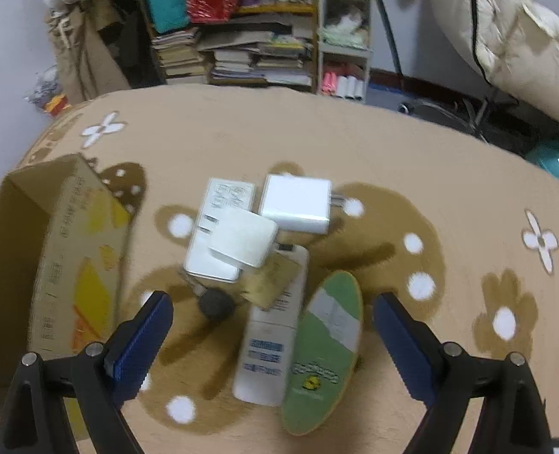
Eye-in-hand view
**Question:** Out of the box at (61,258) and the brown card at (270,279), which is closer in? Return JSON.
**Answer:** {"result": "box"}

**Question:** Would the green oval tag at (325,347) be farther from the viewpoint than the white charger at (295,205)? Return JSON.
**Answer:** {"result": false}

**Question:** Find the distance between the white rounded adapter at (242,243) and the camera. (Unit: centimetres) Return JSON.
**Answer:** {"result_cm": 21.7}

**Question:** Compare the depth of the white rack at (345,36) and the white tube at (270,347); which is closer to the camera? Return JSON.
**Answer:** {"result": "white tube"}

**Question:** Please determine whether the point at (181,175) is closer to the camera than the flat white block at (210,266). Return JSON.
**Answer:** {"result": false}

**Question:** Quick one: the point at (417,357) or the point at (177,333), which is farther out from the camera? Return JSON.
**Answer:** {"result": "point at (177,333)"}

